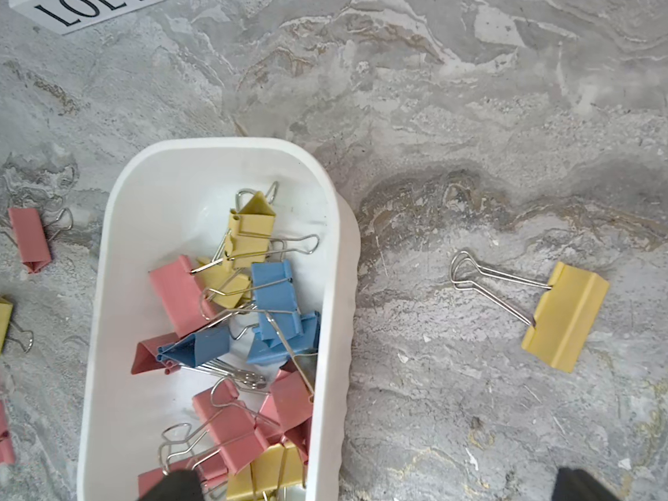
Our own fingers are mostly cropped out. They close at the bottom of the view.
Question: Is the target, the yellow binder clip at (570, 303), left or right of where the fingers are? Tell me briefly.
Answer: Right, I think.

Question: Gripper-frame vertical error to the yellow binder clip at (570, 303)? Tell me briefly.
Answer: It's 2.1 cm down in the gripper's frame.

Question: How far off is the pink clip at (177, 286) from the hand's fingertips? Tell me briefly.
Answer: Looks like 22.2 cm.

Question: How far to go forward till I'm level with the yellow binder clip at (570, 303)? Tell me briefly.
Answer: Around 11.6 cm to go.

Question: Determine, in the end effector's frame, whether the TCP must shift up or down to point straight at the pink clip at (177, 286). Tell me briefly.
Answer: The gripper should go down.

